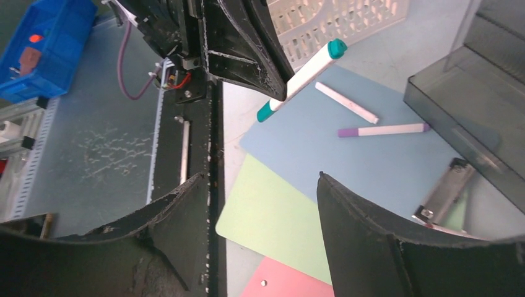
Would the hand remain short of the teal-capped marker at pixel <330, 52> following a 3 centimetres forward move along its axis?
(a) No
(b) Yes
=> b
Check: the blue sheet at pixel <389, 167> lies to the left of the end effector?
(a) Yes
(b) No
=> b
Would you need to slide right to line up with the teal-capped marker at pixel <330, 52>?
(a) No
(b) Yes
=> b
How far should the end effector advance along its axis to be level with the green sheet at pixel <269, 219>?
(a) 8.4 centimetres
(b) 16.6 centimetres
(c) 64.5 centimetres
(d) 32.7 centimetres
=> a
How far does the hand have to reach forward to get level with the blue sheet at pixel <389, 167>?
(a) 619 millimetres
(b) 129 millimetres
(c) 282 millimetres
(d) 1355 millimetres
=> b
